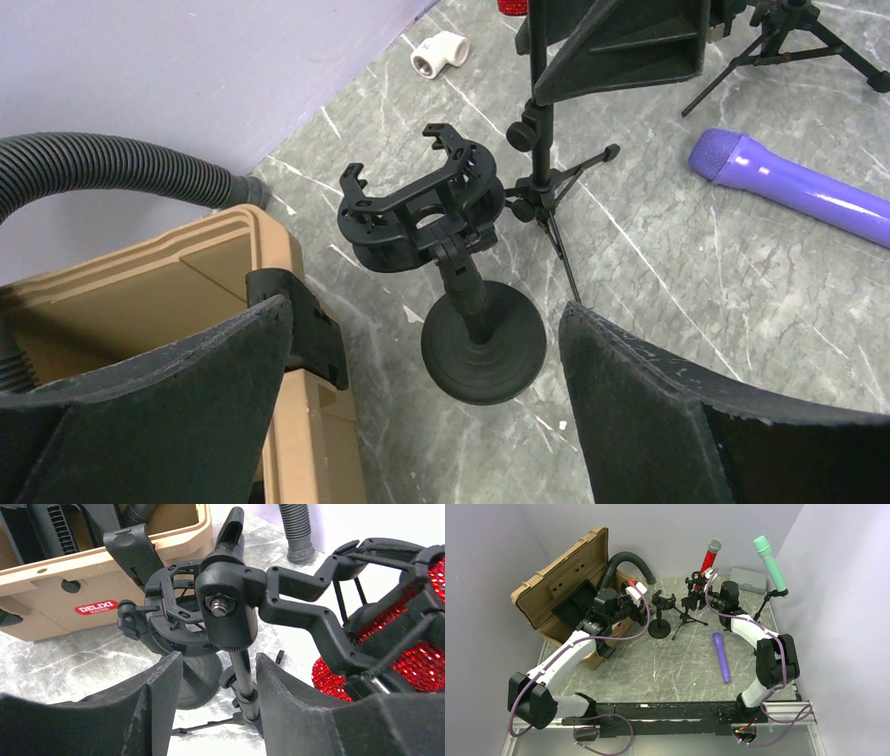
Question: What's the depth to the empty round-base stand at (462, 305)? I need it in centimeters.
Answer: 29.2 cm.

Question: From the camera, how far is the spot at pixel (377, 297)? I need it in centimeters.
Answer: The spot at pixel (377, 297) sits about 44.5 cm away.

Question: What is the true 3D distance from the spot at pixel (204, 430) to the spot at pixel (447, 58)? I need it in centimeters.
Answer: Roughly 52.9 cm in a straight line.

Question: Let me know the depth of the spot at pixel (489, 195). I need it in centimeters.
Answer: Looks like 27.1 cm.

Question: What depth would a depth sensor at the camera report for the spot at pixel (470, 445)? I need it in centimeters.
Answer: Its depth is about 37.1 cm.

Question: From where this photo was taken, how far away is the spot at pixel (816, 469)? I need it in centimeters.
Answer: The depth is 5.0 cm.

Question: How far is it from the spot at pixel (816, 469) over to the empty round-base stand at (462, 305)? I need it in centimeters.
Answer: It comes to 24.4 cm.

